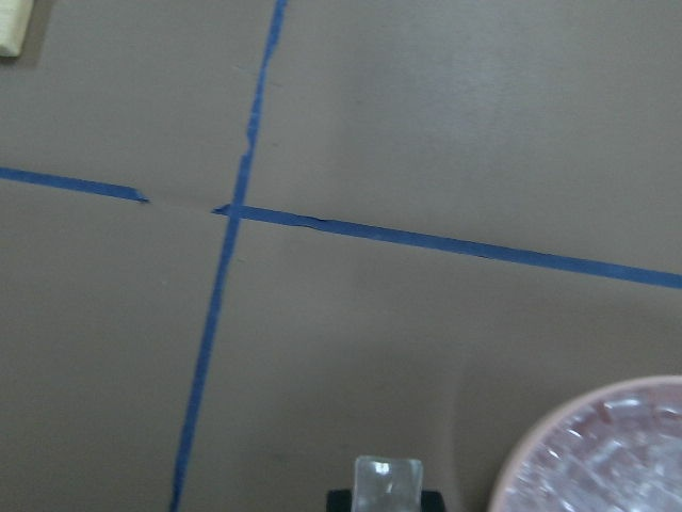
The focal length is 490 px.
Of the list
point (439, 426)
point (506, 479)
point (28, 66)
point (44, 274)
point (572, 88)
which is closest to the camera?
point (506, 479)

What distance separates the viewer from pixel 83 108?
16.43 inches

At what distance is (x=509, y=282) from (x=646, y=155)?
13.7 centimetres

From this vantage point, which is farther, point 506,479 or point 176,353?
point 176,353

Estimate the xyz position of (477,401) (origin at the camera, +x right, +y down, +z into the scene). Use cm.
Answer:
(9.5, 10.3, 34.5)

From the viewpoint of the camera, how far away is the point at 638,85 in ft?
1.20

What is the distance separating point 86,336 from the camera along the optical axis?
15.19 inches

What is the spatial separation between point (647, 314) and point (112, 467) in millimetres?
402

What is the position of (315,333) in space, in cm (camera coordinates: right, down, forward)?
(-2.0, 5.9, 36.6)

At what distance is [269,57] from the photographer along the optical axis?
405mm

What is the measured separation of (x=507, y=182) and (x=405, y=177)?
2.98 inches

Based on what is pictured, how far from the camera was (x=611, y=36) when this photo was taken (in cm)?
37.5

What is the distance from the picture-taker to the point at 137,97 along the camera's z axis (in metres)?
0.41

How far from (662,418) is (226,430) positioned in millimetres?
284

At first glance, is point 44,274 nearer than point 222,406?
No

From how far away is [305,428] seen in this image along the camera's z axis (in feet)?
1.17

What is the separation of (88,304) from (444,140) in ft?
1.01

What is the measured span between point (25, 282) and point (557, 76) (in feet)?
1.48

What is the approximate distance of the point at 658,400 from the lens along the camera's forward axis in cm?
28.7

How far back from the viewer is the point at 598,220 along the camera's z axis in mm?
355

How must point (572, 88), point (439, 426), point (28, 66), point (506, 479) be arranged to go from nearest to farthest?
point (506, 479) → point (439, 426) → point (572, 88) → point (28, 66)

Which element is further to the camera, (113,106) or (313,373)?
(113,106)

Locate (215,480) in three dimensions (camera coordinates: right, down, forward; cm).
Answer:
(-9.2, 16.4, 35.8)
